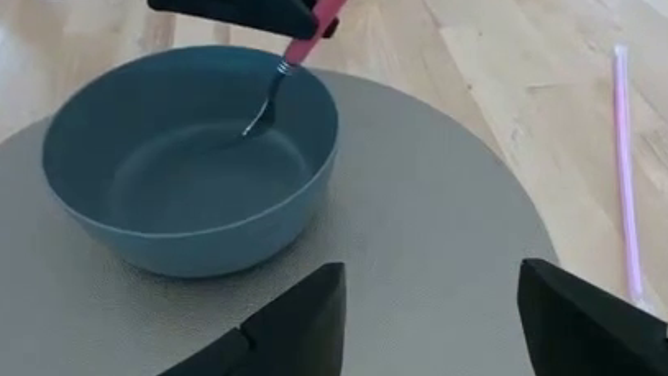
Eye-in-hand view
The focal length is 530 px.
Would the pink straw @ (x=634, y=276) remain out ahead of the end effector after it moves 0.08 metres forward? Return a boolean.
True
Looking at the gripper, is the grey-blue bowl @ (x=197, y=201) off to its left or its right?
Left.
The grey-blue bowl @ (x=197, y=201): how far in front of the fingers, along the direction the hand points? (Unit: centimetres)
Roughly 21.9 centimetres.
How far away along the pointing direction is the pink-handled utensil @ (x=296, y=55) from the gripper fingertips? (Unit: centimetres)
Roughly 17.3 centimetres.
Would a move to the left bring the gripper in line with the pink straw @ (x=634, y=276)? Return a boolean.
False
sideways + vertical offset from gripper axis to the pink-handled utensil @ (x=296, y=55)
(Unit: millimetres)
Left: 52 millimetres / up: 27 millimetres.
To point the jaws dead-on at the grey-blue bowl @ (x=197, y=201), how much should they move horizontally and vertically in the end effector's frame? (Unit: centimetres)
Left: 12.7 centimetres / down: 6.9 centimetres.
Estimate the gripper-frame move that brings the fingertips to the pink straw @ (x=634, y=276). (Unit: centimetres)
Right: 14.2 centimetres / down: 10.4 centimetres / forward: 18.4 centimetres.
